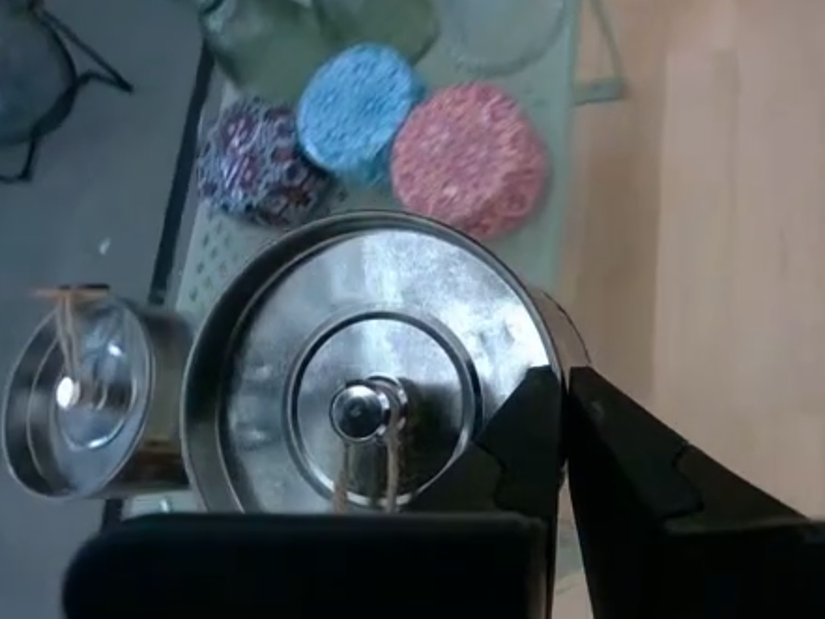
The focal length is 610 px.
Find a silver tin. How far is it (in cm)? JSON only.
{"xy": [90, 421], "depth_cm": 21.9}
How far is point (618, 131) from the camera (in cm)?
42.3
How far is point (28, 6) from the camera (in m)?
1.933
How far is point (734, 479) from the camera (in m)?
0.066
